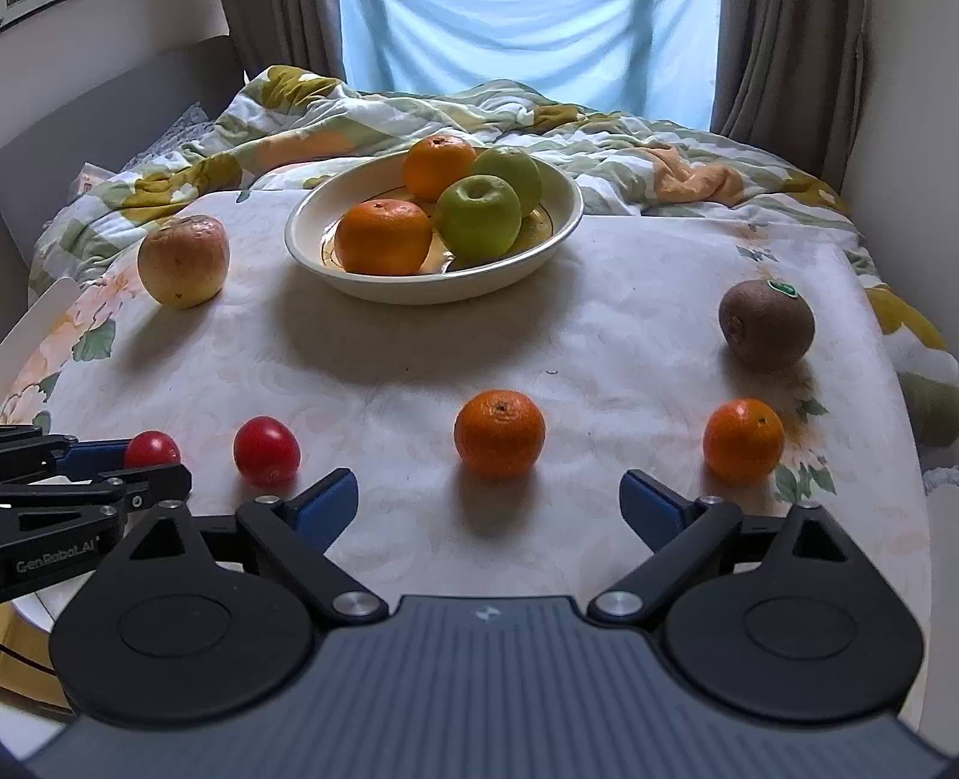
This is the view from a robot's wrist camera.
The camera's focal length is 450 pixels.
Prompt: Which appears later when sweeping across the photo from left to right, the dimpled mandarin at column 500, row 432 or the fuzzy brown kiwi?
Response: the fuzzy brown kiwi

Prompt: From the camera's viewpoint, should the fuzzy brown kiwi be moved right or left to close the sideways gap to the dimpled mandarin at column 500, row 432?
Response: left

